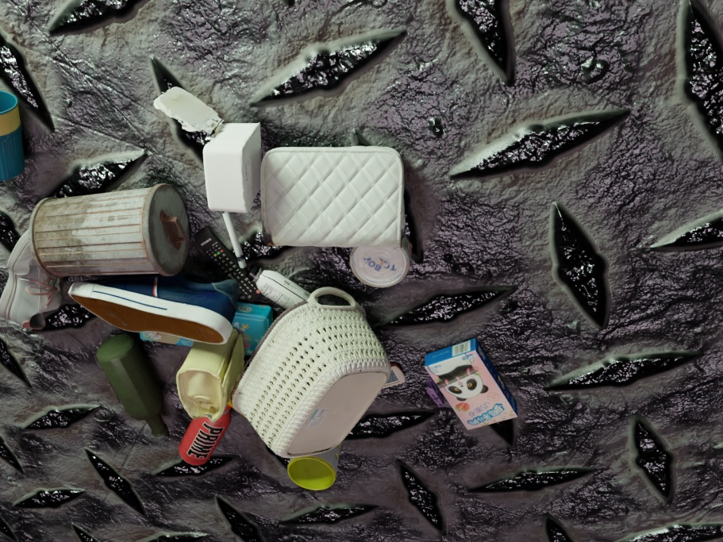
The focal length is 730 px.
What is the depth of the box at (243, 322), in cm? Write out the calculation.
Edges: (140, 332), (256, 348)
Physical size across the line of sight ~ 19.1 cm
Size in the image = sqrt((256 - 140)**2 + (348 - 332)**2) = 117 px
Depth = focal length * physical size / size in the image = 730 * 19.1 / 117 = 119.2 cm
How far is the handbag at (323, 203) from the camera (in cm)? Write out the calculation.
Edges: (260, 196), (403, 196)
Physical size across the line of sight ~ 19.2 cm
Size in the image = 403 - 260 = 143 px
Depth = focal length * physical size / size in the image = 730 * 19.2 / 143 = 98.0 cm
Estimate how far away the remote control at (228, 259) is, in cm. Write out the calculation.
Edges: (199, 230), (259, 299)
Physical size across the line of sight ~ 14.0 cm
Size in the image = sqrt((259 - 199)**2 + (299 - 230)**2) = 91 px
Depth = focal length * physical size / size in the image = 730 * 14.0 / 91 = 112.3 cm
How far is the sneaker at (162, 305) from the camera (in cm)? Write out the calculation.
Edges: (69, 292), (237, 306)
Physical size across the line of sight ~ 25.6 cm
Size in the image = sqrt((237 - 69)**2 + (306 - 292)**2) = 169 px
Depth = focal length * physical size / size in the image = 730 * 25.6 / 169 = 110.6 cm
